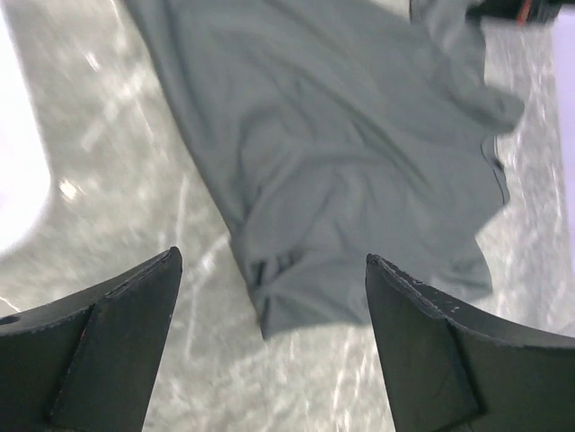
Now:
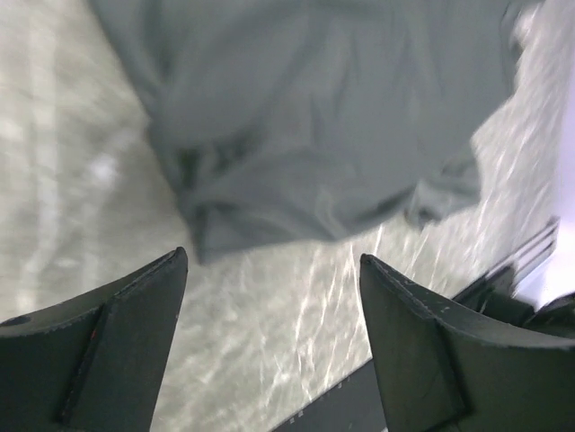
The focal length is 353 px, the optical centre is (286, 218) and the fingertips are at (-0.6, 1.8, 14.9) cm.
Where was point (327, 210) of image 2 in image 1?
[357, 299]
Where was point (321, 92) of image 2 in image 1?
[347, 217]
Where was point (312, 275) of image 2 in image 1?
[346, 351]
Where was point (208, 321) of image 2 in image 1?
[265, 381]
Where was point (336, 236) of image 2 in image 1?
[365, 321]
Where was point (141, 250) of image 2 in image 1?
[224, 318]
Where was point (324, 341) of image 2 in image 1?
[359, 414]
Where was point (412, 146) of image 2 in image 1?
[423, 247]
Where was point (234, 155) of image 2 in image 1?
[288, 263]
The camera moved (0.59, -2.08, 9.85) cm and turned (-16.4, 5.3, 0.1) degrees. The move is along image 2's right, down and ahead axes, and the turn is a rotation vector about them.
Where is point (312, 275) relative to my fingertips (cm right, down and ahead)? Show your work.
Same point in image 1: (346, 351)
Lens distortion: small
Without the rotation = (346, 351) rotated by (16.4, -5.3, -0.1) degrees = (310, 243)
Shift in y = 243 - 275 = -32 px
Pixels from centre = 243 - 218 = 25 px
Depth = (focal length * move down - pixels from centre * move ahead) / shift = (353 * (-2.08) - 25 * 9.85) / (-32) = (-734.24 - 246.25) / (-32) = -980.49 / (-32) = 30.6 cm
Right of the camera = (x - centre x) * depth / focal length = (312 - 286) * 30.6 / 353 = 2.3 cm
Down from the camera = (y - centre y) * depth / focal length = (275 - 218) * 30.6 / 353 = 4.9 cm
From the fingertips = (right, down, depth) - fingertips = (2.3, 4.9, 30.6) - (-0.6, 1.8, 14.9) = (2.9, 3.1, 15.7) cm
Would closing now pinch that exact spot? no
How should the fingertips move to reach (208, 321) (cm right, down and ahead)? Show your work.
Same point in image 1: (265, 381)
Lens distortion: small
Without the rotation = (265, 381) rotated by (16.4, -5.3, -0.1) degrees = (235, 271)
Shift in y = 271 - 321 = -50 px
Pixels from centre = 271 - 218 = 53 px
Depth = (focal length * move down - pixels from centre * move ahead) / shift = (353 * (-2.08) - 53 * 9.85) / (-50) = (-734.24 - 522.05) / (-50) = -1256.29 / (-50) = 25.1 cm
Right of the camera = (x - centre x) * depth / focal length = (208 - 286) * 25.1 / 353 = -5.5 cm
Down from the camera = (y - centre y) * depth / focal length = (321 - 218) * 25.1 / 353 = 7.3 cm
From the fingertips = (right, down, depth) - fingertips = (-5.5, 7.3, 25.1) - (-0.6, 1.8, 14.9) = (-4.9, 5.5, 10.2) cm
Would closing now pinch that exact spot? no
